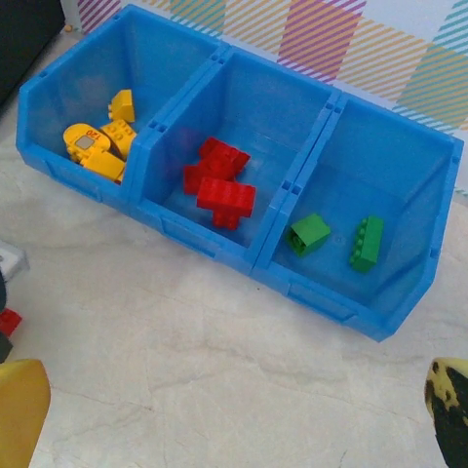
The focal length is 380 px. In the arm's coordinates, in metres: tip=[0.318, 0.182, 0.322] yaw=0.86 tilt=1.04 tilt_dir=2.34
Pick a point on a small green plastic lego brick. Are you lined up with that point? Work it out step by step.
Small green plastic lego brick: pixel (308, 233)
Where the gripper would land, going straight down: (189, 453)
Gap right in the image ≈ 0.125 m
Gap up in the image ≈ 0.221 m
Image right, in the arm's axes = (cos(yaw), sin(yaw)) = (cos(0.86), sin(0.86)) = (0.652, 0.758)
Image up, in the arm's axes = (-sin(yaw), cos(yaw)) = (-0.758, 0.652)
Move = gap right * image right + gap up * image up = 0.125 * (0.652, 0.758) + 0.221 * (-0.758, 0.652) = (-0.086, 0.239) m
New position = tip + move = (0.318, 0.182) + (-0.086, 0.239) = (0.232, 0.421) m
Length of the move = sqrt((-0.086)^2 + 0.239^2) = 0.254 m
Lined up (within 0.02 m)? 0.254 >= 0.02, so no
